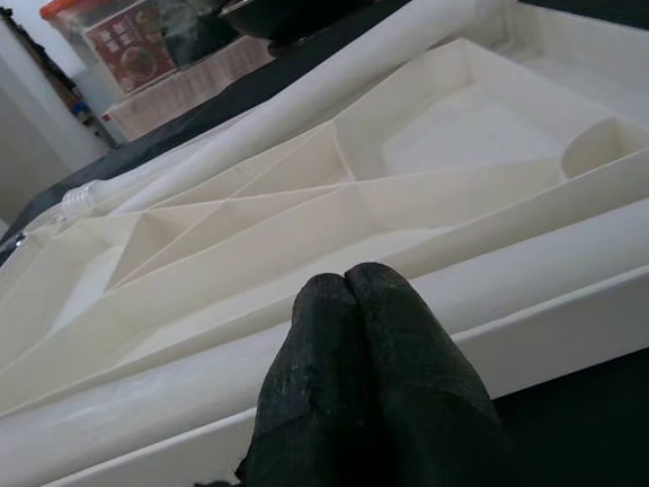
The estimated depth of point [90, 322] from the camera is 8.9 in.
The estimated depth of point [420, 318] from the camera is 2.9 in.
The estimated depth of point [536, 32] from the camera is 12.2 in.
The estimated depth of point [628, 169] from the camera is 5.5 in.
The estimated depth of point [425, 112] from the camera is 12.8 in.
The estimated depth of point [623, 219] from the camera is 4.9 in.
